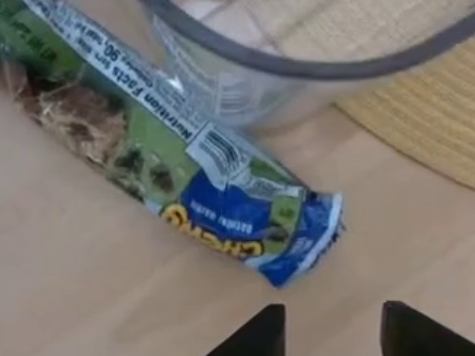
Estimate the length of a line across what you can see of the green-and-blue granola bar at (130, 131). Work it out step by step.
Actual size ≈ 3.8 cm
Edges: (101, 172), (169, 78)
Size in pixels = √((169 − 101)² + (172 − 78)²) = 116 px
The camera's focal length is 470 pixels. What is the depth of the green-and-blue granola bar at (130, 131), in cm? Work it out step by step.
Depth = focal length × actual size / size in pixels = 470 × 3.8 / 116 = 15.4 cm
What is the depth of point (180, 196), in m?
0.145
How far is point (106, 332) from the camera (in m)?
0.163
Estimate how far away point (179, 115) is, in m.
0.150
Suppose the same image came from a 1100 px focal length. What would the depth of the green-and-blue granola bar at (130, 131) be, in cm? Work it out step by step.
Depth = focal length × actual size / size in pixels = 1100 × 3.8 / 116 = 36.0 cm
